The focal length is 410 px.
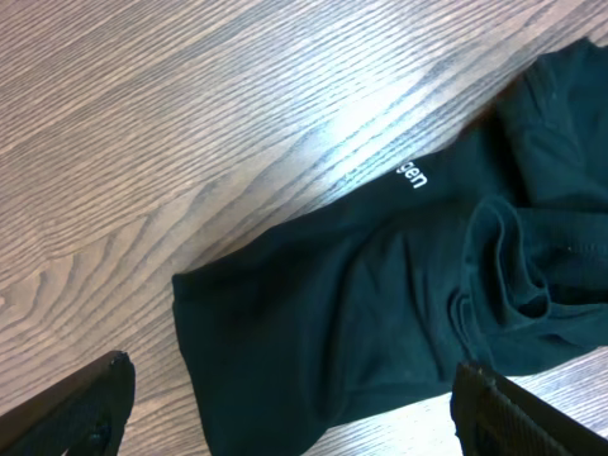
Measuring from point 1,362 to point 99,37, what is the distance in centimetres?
25.7

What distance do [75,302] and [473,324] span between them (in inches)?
11.20

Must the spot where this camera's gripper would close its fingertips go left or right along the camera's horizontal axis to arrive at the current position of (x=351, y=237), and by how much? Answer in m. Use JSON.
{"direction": "right", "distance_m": 0.035}

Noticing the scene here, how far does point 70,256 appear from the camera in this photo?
302 mm

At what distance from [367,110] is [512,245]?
0.427 feet

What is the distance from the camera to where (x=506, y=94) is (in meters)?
0.284

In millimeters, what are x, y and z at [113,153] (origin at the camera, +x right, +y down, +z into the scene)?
(-138, -54, 294)

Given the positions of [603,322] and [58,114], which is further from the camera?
[58,114]

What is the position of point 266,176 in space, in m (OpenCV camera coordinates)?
(-0.027, -0.037, 0.293)

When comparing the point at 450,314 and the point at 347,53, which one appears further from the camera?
the point at 347,53

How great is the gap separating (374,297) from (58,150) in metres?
0.249

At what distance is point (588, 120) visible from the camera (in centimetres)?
28.1

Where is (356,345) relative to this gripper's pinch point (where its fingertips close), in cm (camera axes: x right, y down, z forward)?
(3.7, 4.3, 17.5)

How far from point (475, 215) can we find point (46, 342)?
32.4 centimetres

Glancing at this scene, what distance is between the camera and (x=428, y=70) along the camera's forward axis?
0.285 metres

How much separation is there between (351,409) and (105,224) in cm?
22.1

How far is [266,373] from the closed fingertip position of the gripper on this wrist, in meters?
0.195

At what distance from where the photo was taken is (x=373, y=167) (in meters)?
0.291

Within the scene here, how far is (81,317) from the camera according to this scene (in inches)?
12.02

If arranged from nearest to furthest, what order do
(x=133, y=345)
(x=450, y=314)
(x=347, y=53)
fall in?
(x=450, y=314), (x=347, y=53), (x=133, y=345)

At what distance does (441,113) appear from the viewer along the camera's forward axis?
0.941 feet

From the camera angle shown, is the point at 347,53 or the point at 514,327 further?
the point at 347,53

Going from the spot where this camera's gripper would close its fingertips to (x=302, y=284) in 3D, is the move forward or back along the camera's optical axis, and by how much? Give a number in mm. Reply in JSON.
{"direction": "forward", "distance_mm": 181}

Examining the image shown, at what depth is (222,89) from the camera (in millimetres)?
289

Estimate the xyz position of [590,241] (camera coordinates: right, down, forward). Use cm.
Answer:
(17.7, 0.8, 25.6)

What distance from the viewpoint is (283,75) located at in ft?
0.943

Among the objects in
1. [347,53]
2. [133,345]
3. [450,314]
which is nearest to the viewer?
[450,314]
